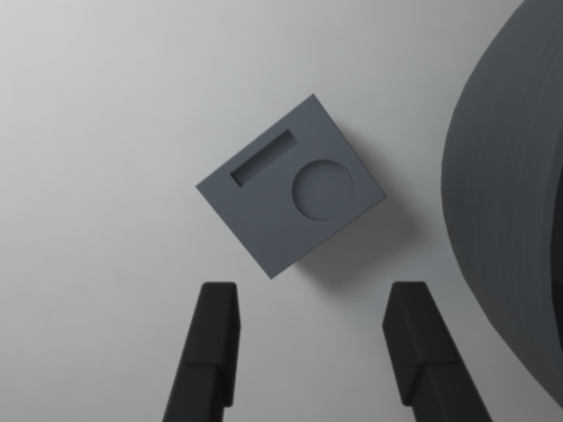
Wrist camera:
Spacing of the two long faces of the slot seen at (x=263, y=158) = 0.8 cm
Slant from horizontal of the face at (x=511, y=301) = 89 deg
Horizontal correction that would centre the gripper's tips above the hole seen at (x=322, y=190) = 2.7 cm
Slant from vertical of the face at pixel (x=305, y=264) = 90 deg
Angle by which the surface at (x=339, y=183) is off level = 0 deg
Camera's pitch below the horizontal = 78 deg
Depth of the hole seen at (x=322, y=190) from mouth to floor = 0.4 cm
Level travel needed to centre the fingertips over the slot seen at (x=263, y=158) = 4.6 cm
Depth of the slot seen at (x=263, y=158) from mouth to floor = 0.6 cm
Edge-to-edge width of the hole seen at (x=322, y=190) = 3.2 cm
